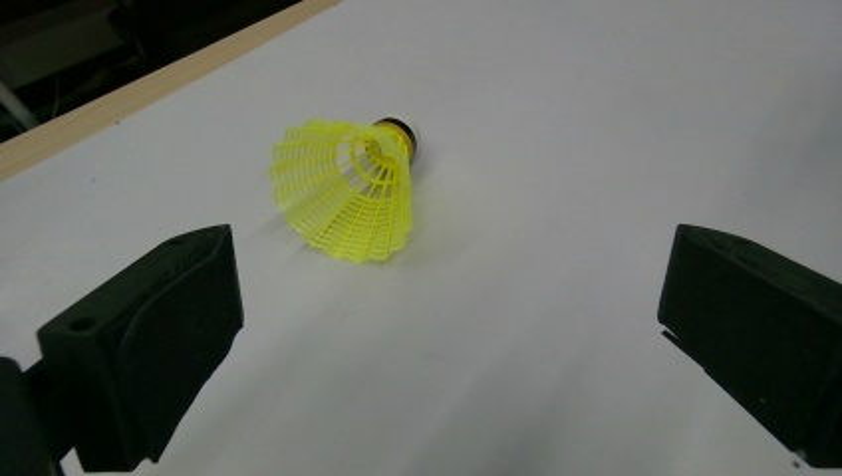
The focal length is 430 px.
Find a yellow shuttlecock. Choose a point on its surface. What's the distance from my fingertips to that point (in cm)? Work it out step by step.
Where the fingertips would meet: pixel (457, 266), depth ≈ 11.4 cm
Yellow shuttlecock: pixel (352, 189), depth ≈ 21.3 cm
Ahead = object depth - fingertip depth = 21.3 - 11.4 = 9.9 cm
Right of the fingertips ≈ -4.3 cm
Down from the fingertips ≈ -3.1 cm
Distance = sqrt(ahead^2 + right^2 + down^2) = sqrt(9.9^2 + (-4.3)^2 + (-3.1)^2) = 11.2 cm
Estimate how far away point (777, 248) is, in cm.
17.8
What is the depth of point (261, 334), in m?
0.171
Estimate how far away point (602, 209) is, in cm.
20.0
